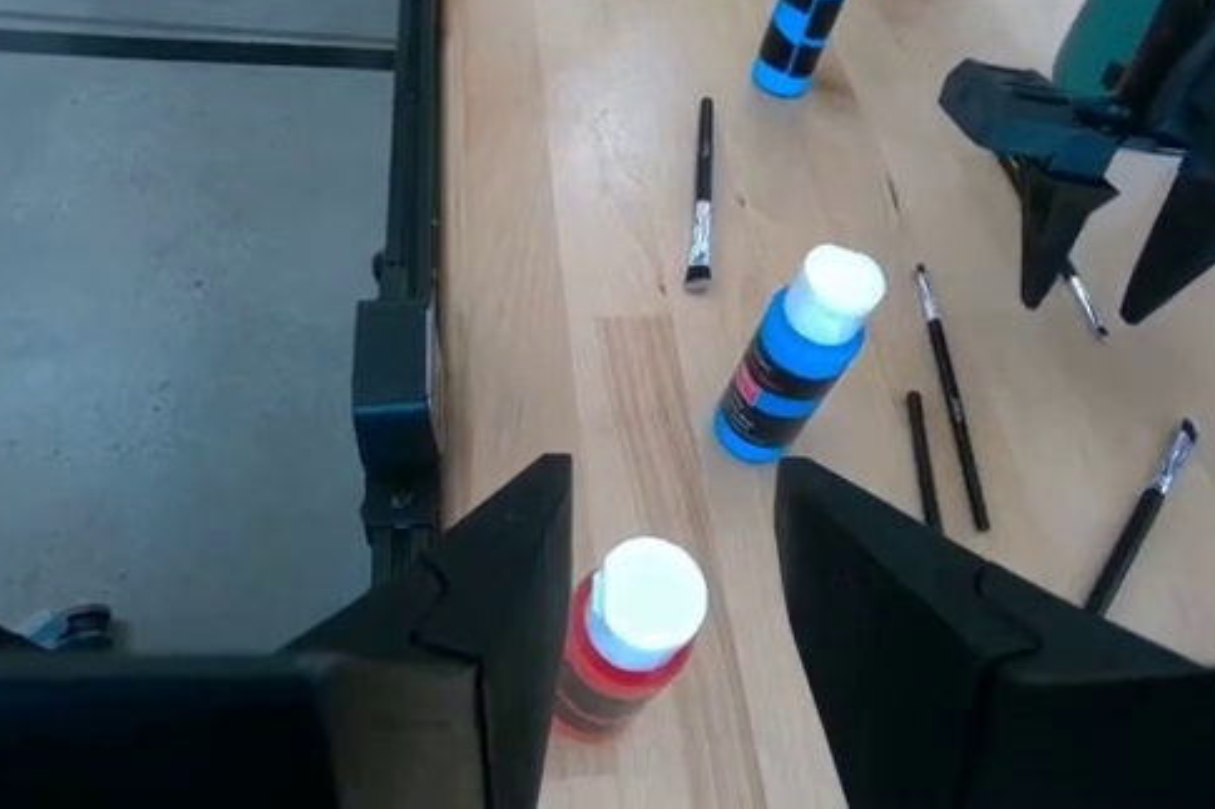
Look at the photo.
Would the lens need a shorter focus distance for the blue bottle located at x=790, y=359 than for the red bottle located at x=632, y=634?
no
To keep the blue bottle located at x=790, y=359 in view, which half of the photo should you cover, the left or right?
left
